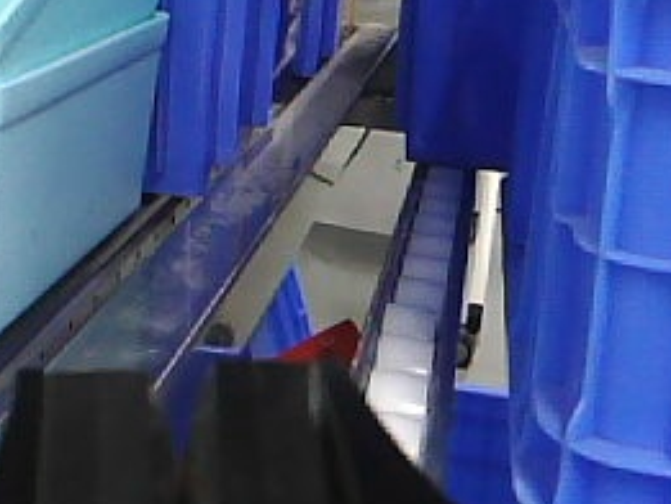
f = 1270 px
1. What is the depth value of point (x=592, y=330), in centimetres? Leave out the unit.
36.7
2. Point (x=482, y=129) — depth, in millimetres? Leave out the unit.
807
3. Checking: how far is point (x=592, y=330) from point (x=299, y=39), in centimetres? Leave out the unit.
59.2
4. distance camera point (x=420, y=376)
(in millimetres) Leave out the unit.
514
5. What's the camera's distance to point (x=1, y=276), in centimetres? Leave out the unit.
45.3
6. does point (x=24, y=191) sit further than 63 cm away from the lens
No
